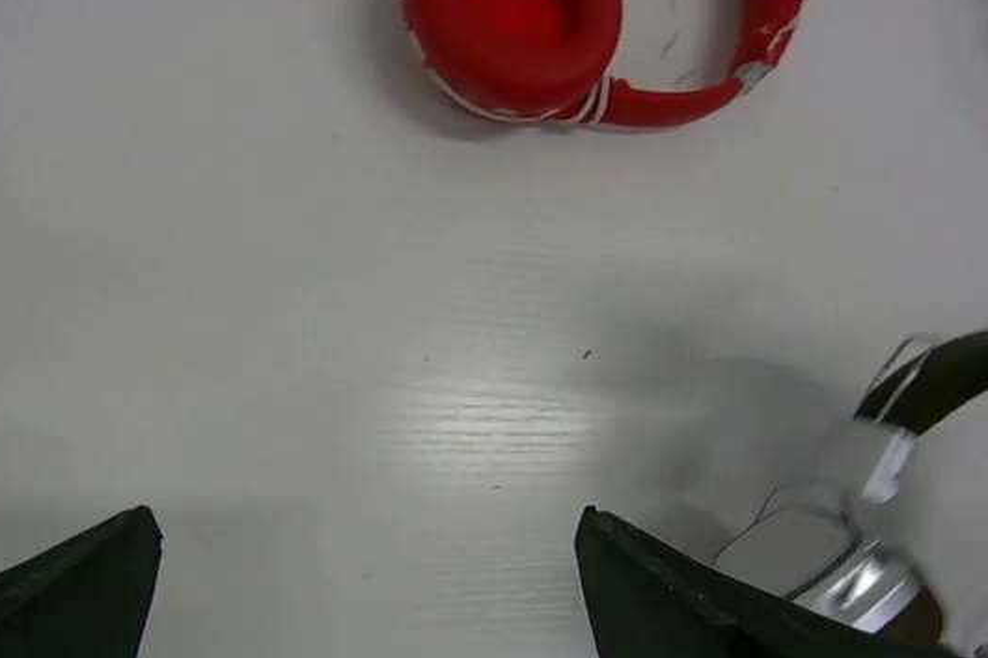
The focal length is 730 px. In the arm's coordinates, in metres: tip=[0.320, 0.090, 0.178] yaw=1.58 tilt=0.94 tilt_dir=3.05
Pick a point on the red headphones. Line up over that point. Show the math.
Red headphones: at (522, 54)
Spot straight below the gripper: (328, 503)
Gap right in the image ≈ 0.077 m
Gap up in the image ≈ 0.180 m
Image right, in the arm's axes = (cos(yaw), sin(yaw)) = (cos(1.58), sin(1.58)) = (-0.009, 1.000)
Image up, in the arm's axes = (-sin(yaw), cos(yaw)) = (-1.000, -0.009)
Move = gap right · image right + gap up · image up = 0.077 · (-0.009, 1.000) + 0.180 · (-1.000, -0.009) = (-0.181, 0.075) m
New position = tip + move = (0.320, 0.090) + (-0.181, 0.075) = (0.139, 0.165) m
Length of the move = √((-0.181)² + 0.075²) = 0.196 m
Already lined up (within 0.02 m)? 0.196 ≥ 0.02, so no
